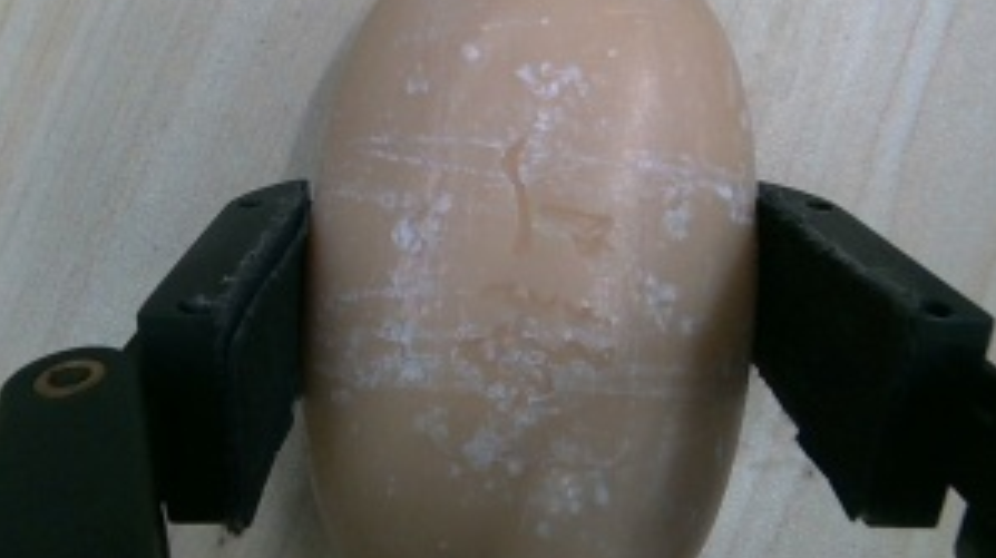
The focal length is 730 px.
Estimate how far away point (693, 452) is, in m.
0.08
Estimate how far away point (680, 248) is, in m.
0.08
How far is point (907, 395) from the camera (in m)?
0.07
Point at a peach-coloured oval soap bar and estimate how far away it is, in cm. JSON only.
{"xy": [533, 258], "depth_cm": 7.5}
